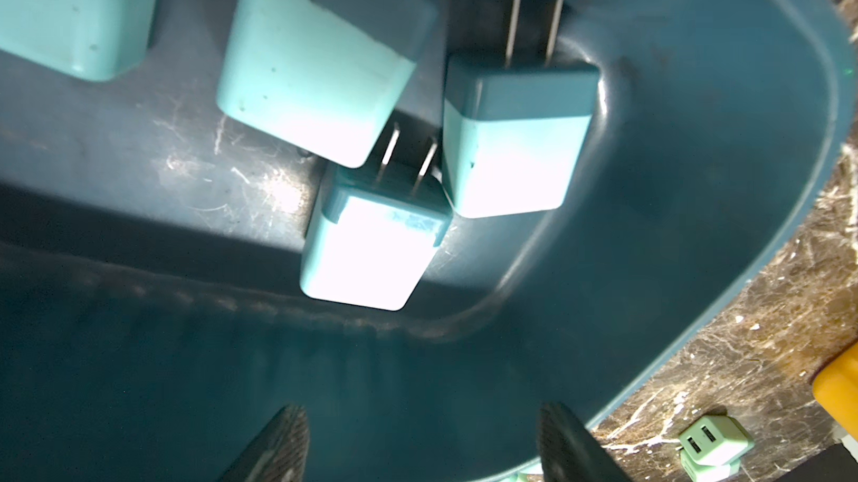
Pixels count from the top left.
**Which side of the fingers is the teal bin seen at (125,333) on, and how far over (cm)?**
9.9 left

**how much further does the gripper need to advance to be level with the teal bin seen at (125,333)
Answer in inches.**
1.1

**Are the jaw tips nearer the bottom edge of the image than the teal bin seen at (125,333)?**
yes

